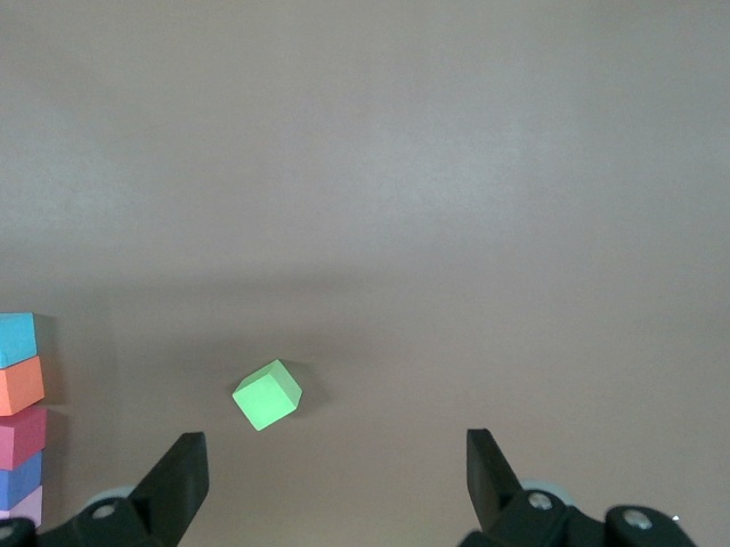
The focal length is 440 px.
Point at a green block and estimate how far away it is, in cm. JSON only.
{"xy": [266, 397], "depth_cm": 55.8}
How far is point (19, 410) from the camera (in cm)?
58.4
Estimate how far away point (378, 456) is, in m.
0.633
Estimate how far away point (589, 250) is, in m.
0.595
